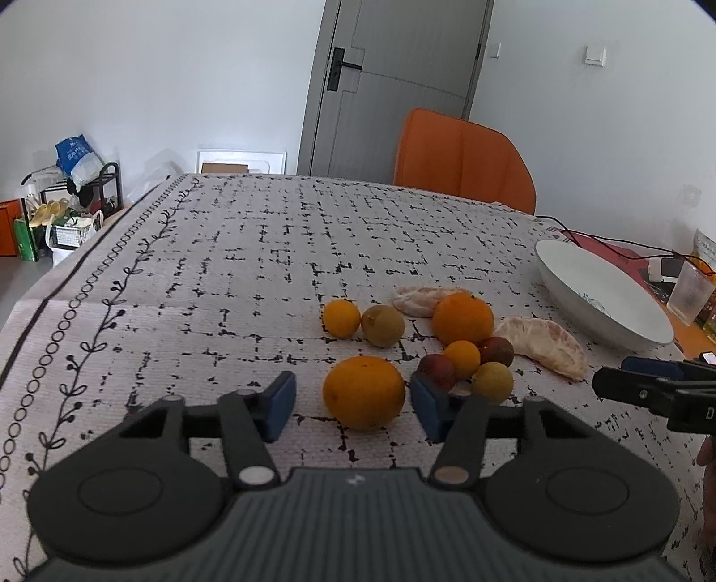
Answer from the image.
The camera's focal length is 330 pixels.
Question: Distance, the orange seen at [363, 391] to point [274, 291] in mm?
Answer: about 122 mm

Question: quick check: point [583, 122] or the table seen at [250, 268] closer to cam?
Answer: the table seen at [250, 268]

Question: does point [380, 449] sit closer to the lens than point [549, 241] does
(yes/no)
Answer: yes

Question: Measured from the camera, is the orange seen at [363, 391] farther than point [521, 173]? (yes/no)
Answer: no

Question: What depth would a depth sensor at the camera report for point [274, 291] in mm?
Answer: about 237 mm

